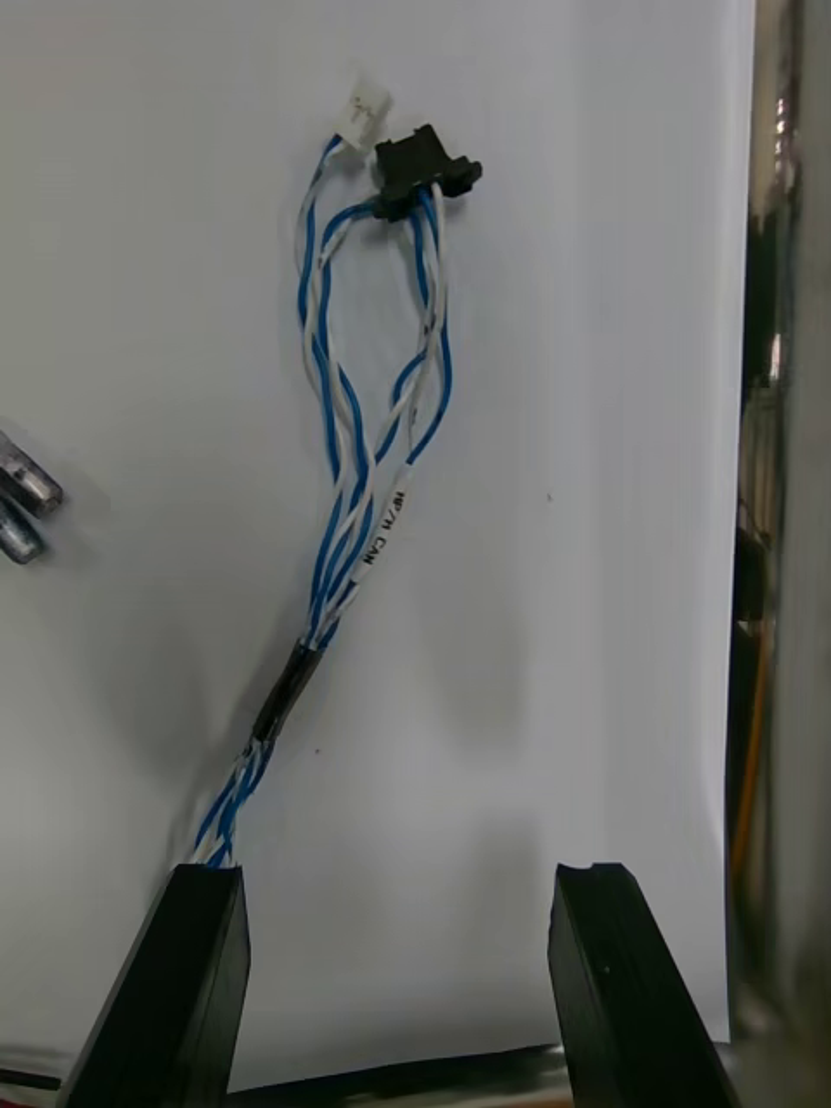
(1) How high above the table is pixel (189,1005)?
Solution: ~4.2 cm.
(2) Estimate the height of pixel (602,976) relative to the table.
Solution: ~4.2 cm.
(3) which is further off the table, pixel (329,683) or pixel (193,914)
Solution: Pixel (193,914).
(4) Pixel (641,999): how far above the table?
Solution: ~4.6 cm.
